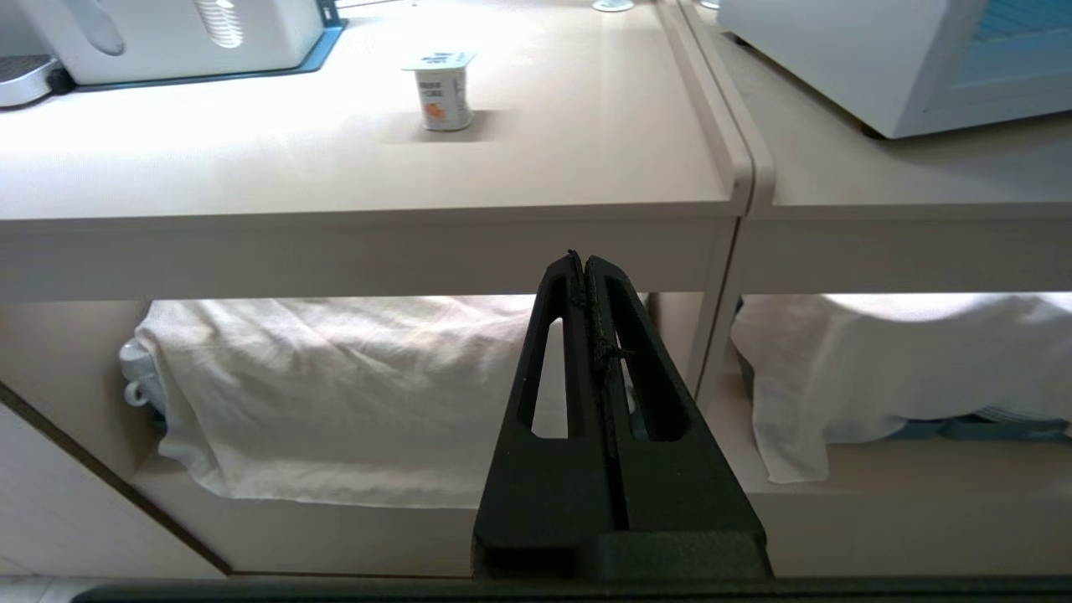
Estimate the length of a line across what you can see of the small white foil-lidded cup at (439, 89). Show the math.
Actual size ≈ 6.8 cm
Opposite edges: (439, 52), (439, 130)
Apparent size = 130 − 52 = 78 px
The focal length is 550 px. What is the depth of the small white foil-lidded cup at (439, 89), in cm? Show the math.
Depth = focal length × actual size ÷ apparent size = 550 × 6.8 ÷ 78 = 47.9 cm
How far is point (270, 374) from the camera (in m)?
0.79
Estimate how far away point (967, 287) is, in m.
0.46
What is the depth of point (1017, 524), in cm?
80.1
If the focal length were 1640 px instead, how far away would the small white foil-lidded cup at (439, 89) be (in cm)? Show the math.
Depth = focal length × actual size ÷ apparent size = 1640 × 6.8 ÷ 78 = 143.0 cm
